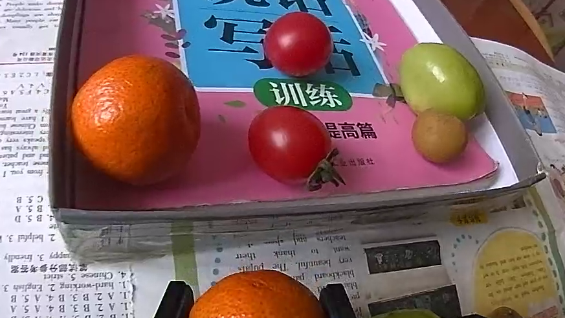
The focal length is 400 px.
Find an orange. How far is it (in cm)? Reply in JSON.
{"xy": [136, 111], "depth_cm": 10.7}
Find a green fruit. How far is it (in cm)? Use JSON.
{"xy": [438, 79], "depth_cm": 17.9}
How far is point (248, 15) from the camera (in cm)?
20.3
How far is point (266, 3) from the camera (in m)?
0.214
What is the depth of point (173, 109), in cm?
11.3
